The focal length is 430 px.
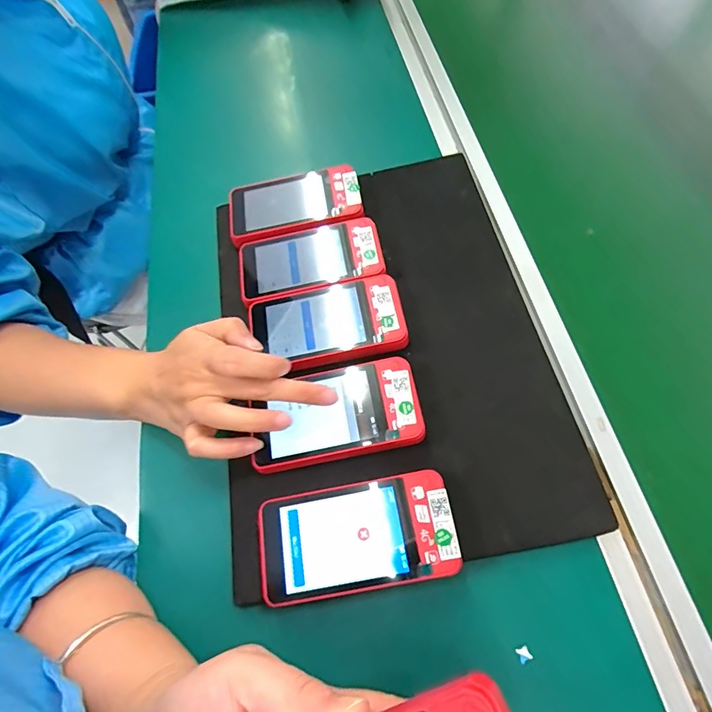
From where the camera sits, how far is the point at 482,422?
311 mm

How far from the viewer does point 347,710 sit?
0.565ft

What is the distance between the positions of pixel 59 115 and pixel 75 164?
4.8cm

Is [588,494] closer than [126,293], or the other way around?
[588,494]

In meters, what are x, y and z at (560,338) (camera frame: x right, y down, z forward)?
(0.158, -0.014, 0.336)

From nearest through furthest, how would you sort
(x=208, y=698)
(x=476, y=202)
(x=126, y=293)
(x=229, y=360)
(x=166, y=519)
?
(x=208, y=698) < (x=229, y=360) < (x=166, y=519) < (x=476, y=202) < (x=126, y=293)

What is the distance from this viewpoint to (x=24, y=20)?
434 mm

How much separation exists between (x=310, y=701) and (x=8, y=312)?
14.89 inches

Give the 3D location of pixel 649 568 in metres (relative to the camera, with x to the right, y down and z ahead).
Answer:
(0.185, 0.134, 0.274)

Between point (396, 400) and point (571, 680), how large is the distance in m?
0.19

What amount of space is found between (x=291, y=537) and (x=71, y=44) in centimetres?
53.5

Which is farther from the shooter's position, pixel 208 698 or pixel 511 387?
pixel 511 387

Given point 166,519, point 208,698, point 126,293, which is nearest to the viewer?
point 208,698

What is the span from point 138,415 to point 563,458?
302 millimetres

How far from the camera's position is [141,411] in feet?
1.03

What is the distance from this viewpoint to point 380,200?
40.7 centimetres

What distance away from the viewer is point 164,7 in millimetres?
603

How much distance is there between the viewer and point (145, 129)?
23.13 inches

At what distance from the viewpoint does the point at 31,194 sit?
449 mm

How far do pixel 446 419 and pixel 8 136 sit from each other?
481mm

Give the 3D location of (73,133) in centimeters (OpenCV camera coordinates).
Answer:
(-30.0, -23.7, 46.2)

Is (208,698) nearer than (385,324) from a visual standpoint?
Yes

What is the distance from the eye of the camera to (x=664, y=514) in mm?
985
